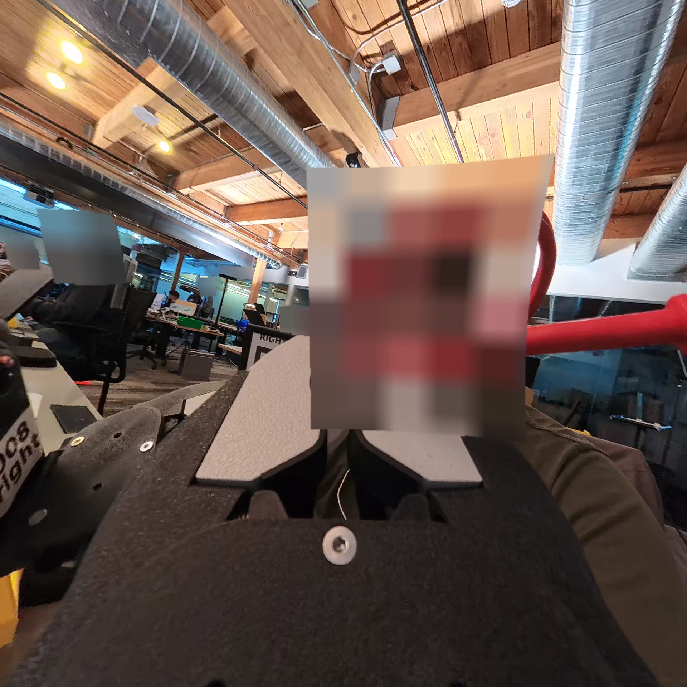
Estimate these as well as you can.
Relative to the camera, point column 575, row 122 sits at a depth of 1.89m.
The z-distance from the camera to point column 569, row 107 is 1.82m.
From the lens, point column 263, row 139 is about 2.50m away.
